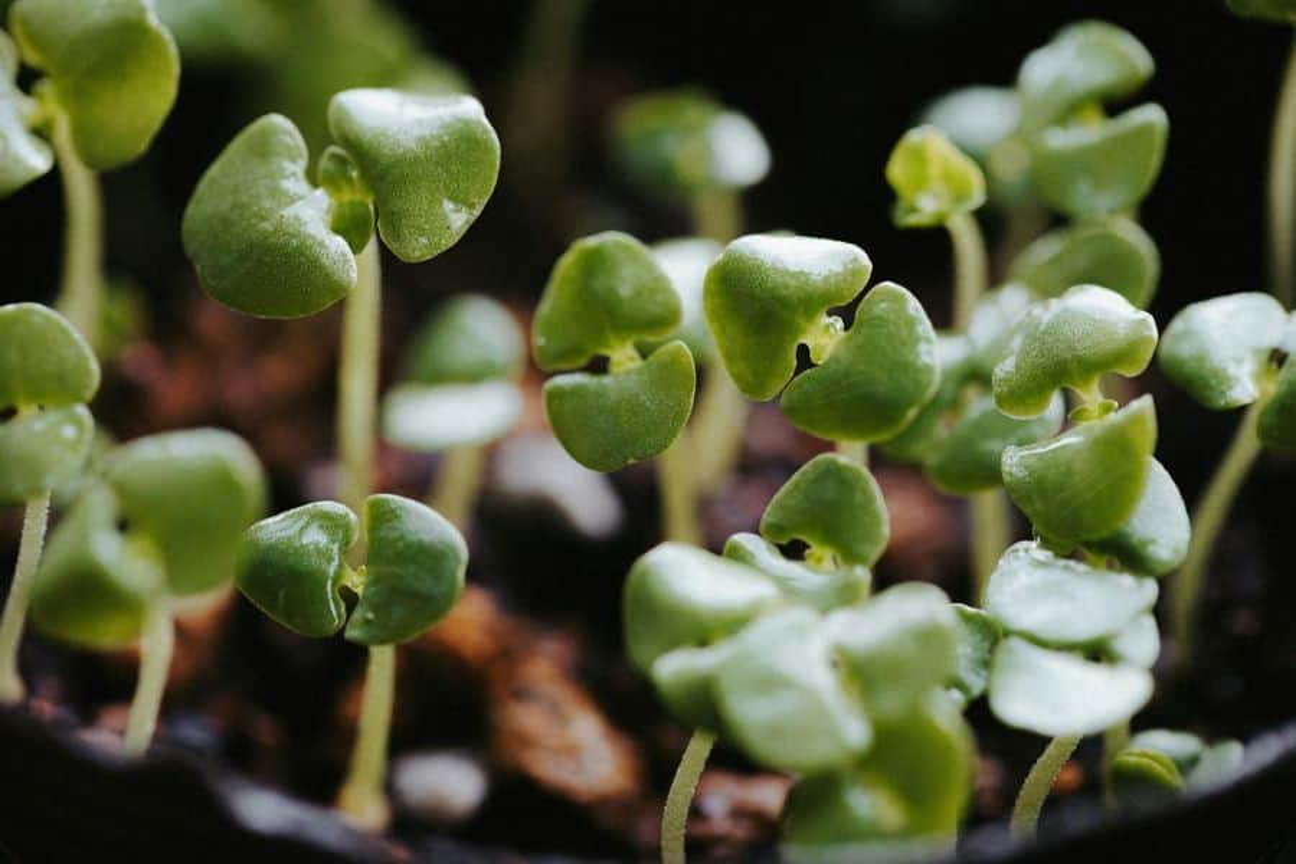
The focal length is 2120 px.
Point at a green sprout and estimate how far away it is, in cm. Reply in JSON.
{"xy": [379, 614], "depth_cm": 9.7}
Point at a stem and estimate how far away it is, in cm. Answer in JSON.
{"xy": [360, 380], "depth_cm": 12.4}
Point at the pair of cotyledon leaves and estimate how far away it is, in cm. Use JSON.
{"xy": [333, 219], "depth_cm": 10.2}
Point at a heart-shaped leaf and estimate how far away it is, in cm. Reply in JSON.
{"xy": [267, 228], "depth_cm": 9.9}
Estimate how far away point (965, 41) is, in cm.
16.4
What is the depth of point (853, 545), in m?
0.097
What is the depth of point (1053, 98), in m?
0.116
